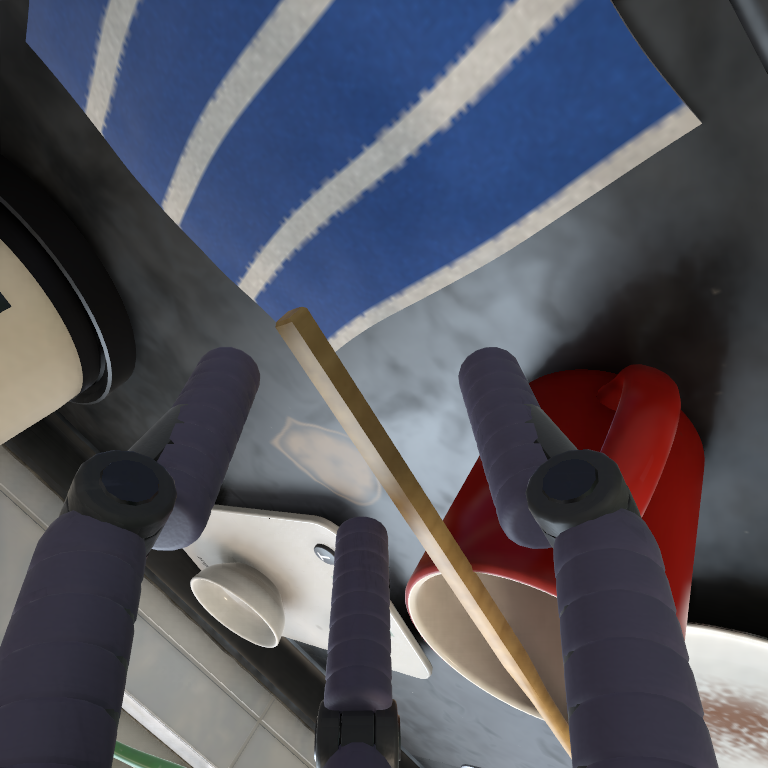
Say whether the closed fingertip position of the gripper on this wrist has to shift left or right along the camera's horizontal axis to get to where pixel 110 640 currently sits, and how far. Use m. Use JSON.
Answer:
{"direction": "left", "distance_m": 0.026}

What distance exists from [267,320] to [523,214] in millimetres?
145

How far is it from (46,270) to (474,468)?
0.835 feet

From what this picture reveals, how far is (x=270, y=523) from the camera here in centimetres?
38.6

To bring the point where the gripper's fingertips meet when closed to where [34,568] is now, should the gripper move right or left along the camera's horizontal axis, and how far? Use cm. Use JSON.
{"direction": "left", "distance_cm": 3.7}

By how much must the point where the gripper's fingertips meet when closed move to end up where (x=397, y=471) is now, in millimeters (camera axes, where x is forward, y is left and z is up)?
(8, -9, -4)

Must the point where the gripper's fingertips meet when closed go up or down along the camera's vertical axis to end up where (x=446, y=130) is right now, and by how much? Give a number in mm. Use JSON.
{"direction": "up", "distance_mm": 98}

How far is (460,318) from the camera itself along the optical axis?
0.745 ft

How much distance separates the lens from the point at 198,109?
0.225m

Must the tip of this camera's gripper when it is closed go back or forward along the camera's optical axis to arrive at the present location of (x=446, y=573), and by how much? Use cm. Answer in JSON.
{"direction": "forward", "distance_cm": 2.2}

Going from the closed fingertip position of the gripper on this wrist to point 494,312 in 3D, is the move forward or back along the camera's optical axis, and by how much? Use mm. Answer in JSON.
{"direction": "forward", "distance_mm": 89}

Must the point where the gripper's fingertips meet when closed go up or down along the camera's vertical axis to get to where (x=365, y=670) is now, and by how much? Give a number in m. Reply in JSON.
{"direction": "down", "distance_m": 0.040}

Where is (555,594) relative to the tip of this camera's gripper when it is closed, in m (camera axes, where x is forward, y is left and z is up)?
(0.014, -0.048, -0.035)

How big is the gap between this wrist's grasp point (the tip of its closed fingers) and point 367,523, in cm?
2.8

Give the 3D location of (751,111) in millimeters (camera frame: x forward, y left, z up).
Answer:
(144, -92, 68)

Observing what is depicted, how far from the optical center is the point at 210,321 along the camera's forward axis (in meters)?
0.309

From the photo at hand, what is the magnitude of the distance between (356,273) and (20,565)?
0.421 metres

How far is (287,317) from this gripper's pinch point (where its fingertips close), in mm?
35

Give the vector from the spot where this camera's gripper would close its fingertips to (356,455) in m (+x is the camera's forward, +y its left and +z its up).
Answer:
(0.191, 0.010, -0.023)

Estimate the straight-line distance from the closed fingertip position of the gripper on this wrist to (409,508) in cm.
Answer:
2.1
